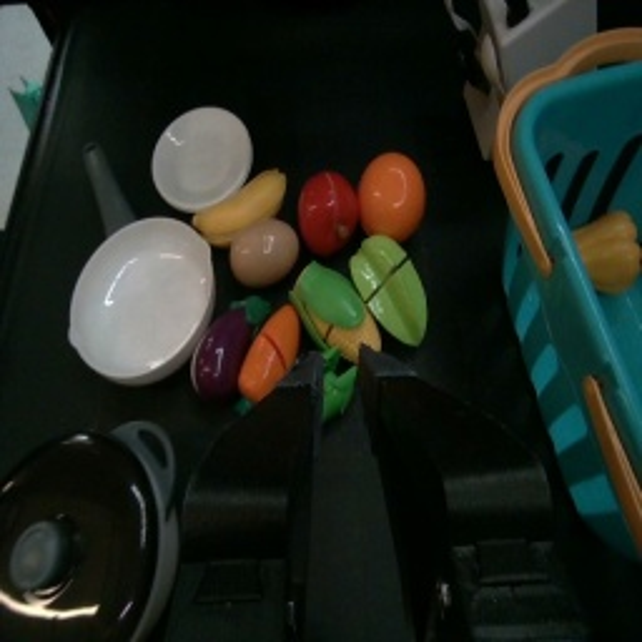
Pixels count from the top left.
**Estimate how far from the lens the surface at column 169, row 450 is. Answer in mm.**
approx. 257 mm

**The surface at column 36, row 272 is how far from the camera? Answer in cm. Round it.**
approx. 35 cm

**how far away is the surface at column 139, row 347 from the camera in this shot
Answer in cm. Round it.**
approx. 31 cm

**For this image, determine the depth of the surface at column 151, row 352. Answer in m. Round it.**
approx. 0.30 m

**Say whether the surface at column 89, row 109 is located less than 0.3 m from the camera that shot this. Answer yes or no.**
no

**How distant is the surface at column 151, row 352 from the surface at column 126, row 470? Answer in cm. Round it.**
approx. 8 cm

